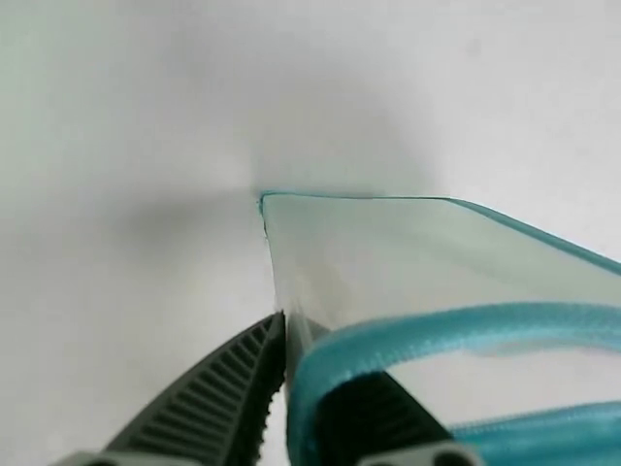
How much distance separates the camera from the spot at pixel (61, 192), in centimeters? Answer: 29.8 centimeters
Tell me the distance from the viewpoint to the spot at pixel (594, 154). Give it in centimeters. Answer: 34.5 centimeters
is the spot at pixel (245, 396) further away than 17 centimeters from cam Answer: No
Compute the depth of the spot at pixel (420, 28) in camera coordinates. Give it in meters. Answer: 0.345 meters
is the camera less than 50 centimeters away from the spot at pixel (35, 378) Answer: Yes
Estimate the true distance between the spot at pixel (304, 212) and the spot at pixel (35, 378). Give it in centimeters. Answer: 20.1 centimeters
